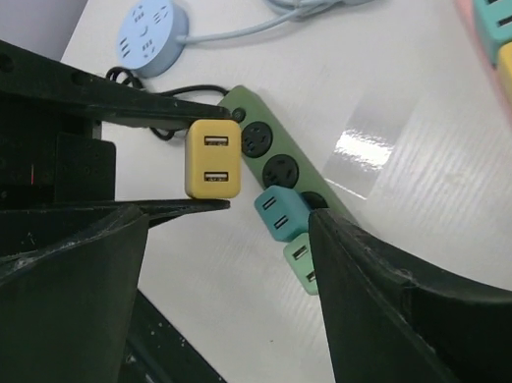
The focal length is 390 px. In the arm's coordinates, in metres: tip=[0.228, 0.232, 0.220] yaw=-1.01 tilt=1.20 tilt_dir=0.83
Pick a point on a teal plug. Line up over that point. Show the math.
Teal plug: pixel (505, 17)
Where the gripper would land: (373, 240)
Error right in the image ≈ 0.110 m
Error up in the image ≈ 0.130 m
Image right, in the arm's axes = (cos(yaw), sin(yaw)) = (cos(-1.01), sin(-1.01)) = (0.532, -0.847)
Image up, in the arm's axes = (-sin(yaw), cos(yaw)) = (0.847, 0.532)
Move = error right * image right + error up * image up = 0.110 * (0.532, -0.847) + 0.130 * (0.847, 0.532) = (0.169, -0.024) m
Target = tip + move = (0.228, 0.232) + (0.169, -0.024) = (0.397, 0.208) m
Length of the move = sqrt(0.169^2 + (-0.024)^2) = 0.171 m
Lined up before moving (within 0.02 m)? 0.171 >= 0.02, so no
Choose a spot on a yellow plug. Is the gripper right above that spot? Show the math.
Yellow plug: pixel (212, 139)
Where the gripper would land: (373, 240)
Error right in the image ≈ -0.026 m
Error up in the image ≈ 0.041 m
Image right, in the arm's axes = (cos(yaw), sin(yaw)) = (cos(-1.01), sin(-1.01)) = (0.532, -0.847)
Image up, in the arm's axes = (-sin(yaw), cos(yaw)) = (0.847, 0.532)
Move = error right * image right + error up * image up = -0.026 * (0.532, -0.847) + 0.041 * (0.847, 0.532) = (0.021, 0.044) m
Target = tip + move = (0.228, 0.232) + (0.021, 0.044) = (0.249, 0.276) m
Length of the move = sqrt(0.021^2 + 0.044^2) = 0.049 m
Lined up (within 0.02 m)? 0.049 >= 0.02, so no
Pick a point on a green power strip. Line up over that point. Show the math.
Green power strip: pixel (273, 157)
Where the gripper would land: (373, 240)
Error right in the image ≈ -0.076 m
Error up in the image ≈ 0.076 m
Image right, in the arm's axes = (cos(yaw), sin(yaw)) = (cos(-1.01), sin(-1.01)) = (0.532, -0.847)
Image up, in the arm's axes = (-sin(yaw), cos(yaw)) = (0.847, 0.532)
Move = error right * image right + error up * image up = -0.076 * (0.532, -0.847) + 0.076 * (0.847, 0.532) = (0.024, 0.105) m
Target = tip + move = (0.228, 0.232) + (0.024, 0.105) = (0.252, 0.337) m
Length of the move = sqrt(0.024^2 + 0.105^2) = 0.108 m
Lined up before moving (within 0.02 m)? 0.108 >= 0.02, so no
